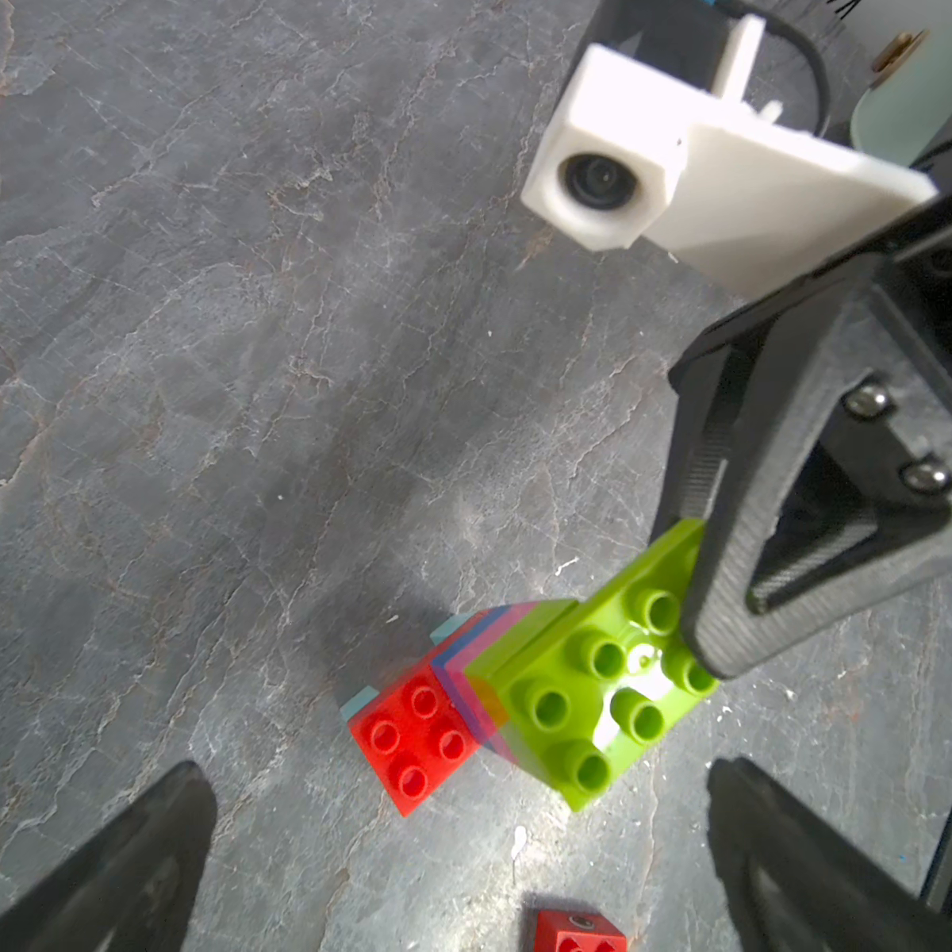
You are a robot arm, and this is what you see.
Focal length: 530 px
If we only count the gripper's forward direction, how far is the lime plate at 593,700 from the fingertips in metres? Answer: 0.022
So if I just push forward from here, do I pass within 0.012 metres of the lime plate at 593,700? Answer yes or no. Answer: No
